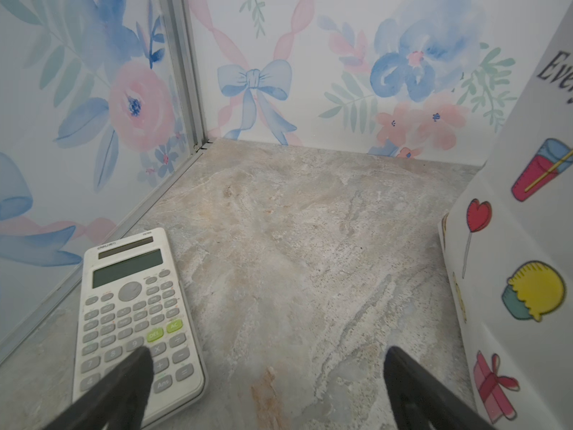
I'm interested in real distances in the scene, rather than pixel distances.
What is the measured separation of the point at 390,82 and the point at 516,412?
42.5cm

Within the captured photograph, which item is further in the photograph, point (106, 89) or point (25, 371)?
point (106, 89)

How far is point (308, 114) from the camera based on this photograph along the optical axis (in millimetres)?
471

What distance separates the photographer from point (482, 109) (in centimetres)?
42.6

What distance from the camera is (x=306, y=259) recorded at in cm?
25.6

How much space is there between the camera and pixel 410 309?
220 millimetres

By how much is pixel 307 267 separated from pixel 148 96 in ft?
1.174

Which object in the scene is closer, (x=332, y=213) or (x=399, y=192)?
(x=332, y=213)

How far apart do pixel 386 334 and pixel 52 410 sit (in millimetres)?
245

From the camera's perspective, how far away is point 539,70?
156mm

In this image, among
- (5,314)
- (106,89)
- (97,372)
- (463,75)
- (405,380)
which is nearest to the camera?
(405,380)

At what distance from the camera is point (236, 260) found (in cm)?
25.0

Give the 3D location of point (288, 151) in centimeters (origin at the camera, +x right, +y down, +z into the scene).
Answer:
(0.1, -10.8, 44.6)

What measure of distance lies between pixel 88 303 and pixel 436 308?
299 millimetres

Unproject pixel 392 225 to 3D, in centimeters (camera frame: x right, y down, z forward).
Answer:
(12.9, 1.3, 30.4)

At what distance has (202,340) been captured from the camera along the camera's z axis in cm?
18.8

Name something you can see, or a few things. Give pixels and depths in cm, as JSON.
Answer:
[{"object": "white calculator", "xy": [137, 316], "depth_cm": 18.2}, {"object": "table", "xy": [304, 242], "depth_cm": 27.5}, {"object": "white paper bag", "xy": [545, 242], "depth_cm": 12.8}]

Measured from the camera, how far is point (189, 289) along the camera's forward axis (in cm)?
22.2
